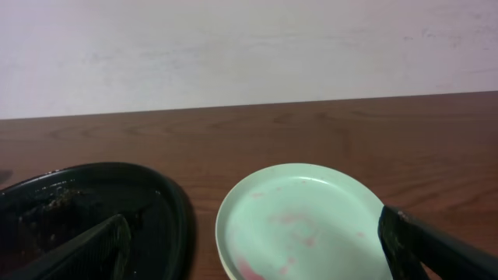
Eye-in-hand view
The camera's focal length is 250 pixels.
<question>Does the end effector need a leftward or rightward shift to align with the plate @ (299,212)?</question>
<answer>right</answer>
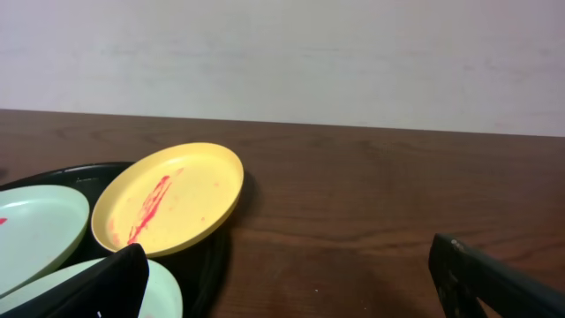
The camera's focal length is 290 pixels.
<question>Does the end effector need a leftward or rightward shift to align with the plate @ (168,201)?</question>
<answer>left</answer>
